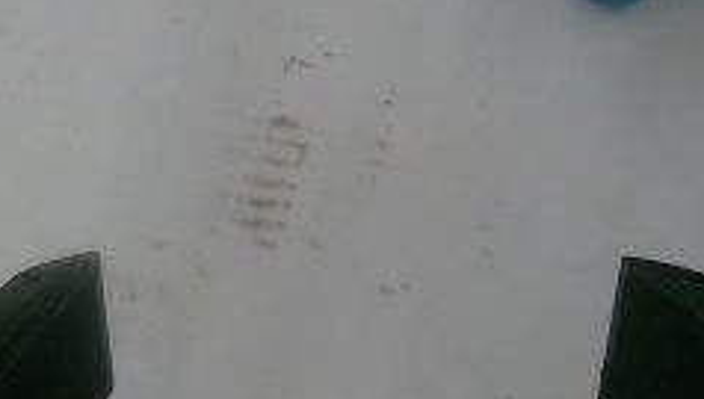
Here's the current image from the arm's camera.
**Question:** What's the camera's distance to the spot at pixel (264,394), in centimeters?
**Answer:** 33.5 cm

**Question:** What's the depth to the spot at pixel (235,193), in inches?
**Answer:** 13.7 in

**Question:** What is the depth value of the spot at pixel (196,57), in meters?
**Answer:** 0.358 m

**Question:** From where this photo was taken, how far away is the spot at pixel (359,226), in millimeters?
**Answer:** 344 mm

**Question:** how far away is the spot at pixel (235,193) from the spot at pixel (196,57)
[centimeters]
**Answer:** 8.0 cm

